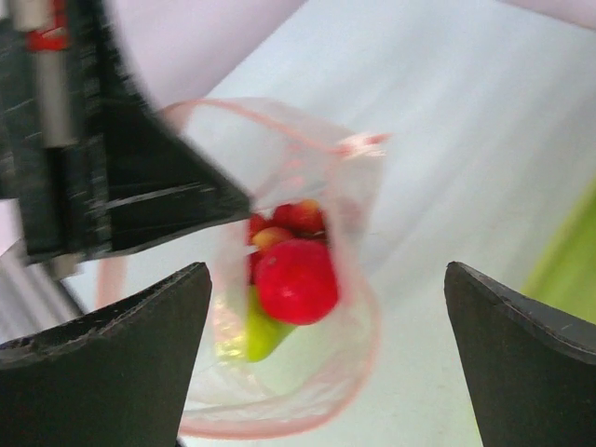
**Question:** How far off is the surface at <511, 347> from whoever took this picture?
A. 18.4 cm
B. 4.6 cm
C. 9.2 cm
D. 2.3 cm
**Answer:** C

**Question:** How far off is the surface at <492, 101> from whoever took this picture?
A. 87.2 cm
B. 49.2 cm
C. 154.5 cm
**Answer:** B

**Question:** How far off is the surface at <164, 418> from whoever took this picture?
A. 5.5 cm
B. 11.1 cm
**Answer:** B

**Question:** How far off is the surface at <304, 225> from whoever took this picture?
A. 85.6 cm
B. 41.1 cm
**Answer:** B

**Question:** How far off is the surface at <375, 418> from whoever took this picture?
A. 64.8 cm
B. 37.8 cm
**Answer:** B

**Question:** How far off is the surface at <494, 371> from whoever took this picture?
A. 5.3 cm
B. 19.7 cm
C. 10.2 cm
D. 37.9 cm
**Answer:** C

